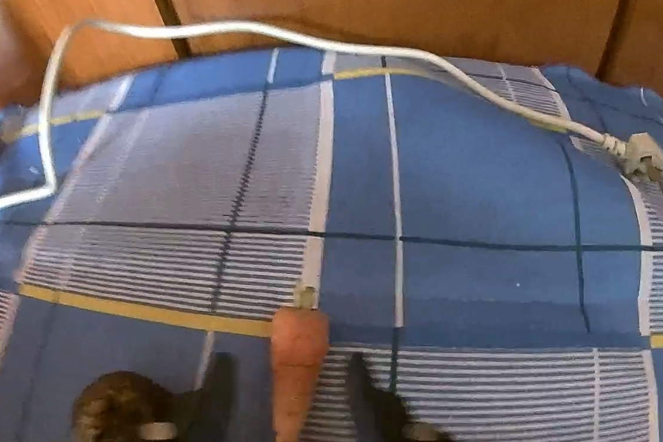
**Question:** Please work out how wide the carrot at (298, 328) is. [cm] Leave out the unit.
**Answer:** 1.6

**Question:** Camera-to-carrot at (298, 328) range (cm)? Leave out the unit.
**Answer:** 12.7

